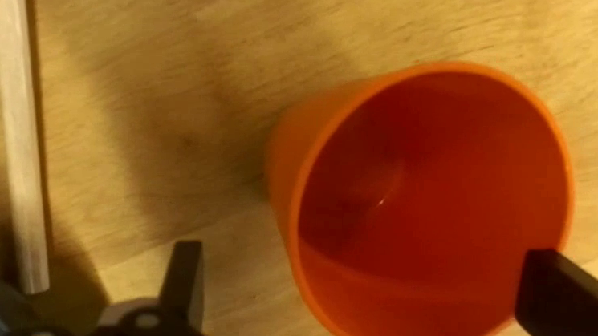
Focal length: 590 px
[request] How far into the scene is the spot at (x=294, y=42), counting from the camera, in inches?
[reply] 8.9 in
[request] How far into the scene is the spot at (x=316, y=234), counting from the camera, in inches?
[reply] 9.2 in
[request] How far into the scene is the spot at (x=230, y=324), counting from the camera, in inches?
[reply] 9.2 in
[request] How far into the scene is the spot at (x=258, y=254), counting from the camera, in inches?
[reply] 9.2 in
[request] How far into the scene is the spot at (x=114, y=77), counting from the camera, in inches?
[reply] 8.6 in
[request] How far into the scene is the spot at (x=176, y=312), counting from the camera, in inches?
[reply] 4.7 in
